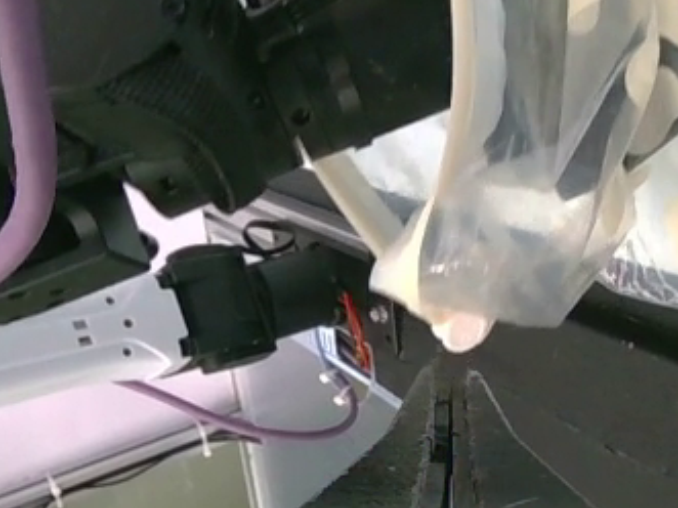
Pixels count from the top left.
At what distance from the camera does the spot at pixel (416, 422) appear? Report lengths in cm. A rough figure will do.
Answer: approximately 11 centimeters
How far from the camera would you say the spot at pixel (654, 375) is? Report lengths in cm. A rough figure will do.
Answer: approximately 37 centimeters
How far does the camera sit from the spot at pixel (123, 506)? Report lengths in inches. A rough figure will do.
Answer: approximately 37 inches
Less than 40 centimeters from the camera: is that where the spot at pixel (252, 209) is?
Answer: no
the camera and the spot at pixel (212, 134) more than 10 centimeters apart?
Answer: yes
